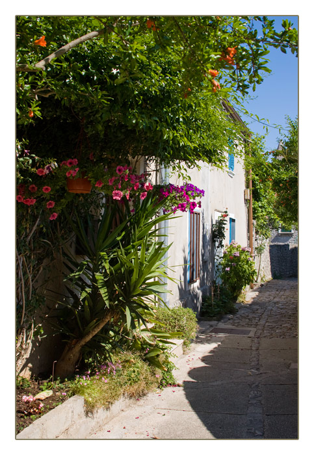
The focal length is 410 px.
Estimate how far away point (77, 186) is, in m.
3.299
